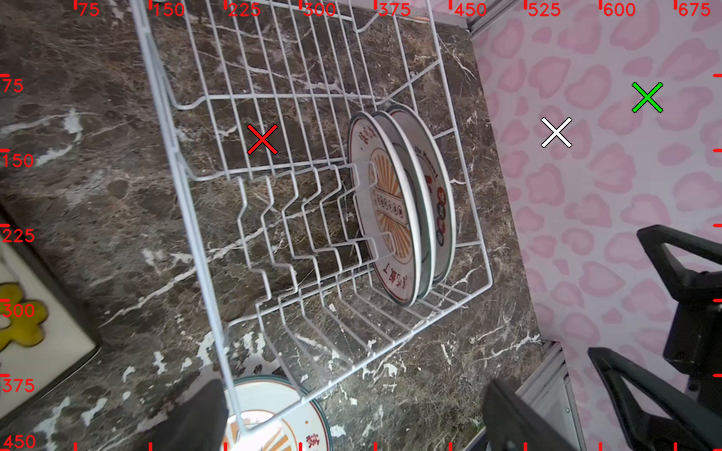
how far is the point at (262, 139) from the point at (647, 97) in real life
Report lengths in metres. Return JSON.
{"result_m": 0.636}
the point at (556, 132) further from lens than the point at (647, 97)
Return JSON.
{"result": true}
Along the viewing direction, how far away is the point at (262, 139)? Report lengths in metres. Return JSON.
{"result_m": 0.356}
